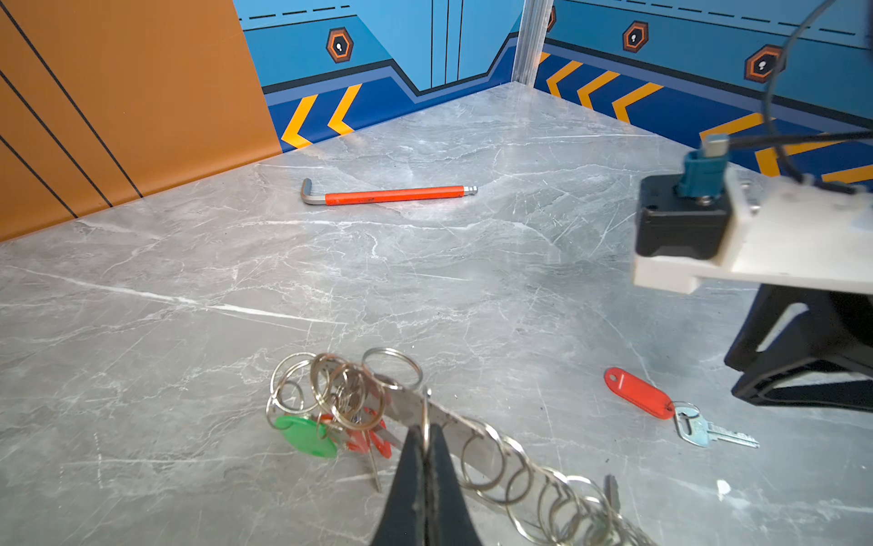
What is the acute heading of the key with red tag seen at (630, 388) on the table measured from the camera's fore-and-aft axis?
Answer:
approximately 56 deg
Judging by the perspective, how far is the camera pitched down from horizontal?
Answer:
approximately 48 deg
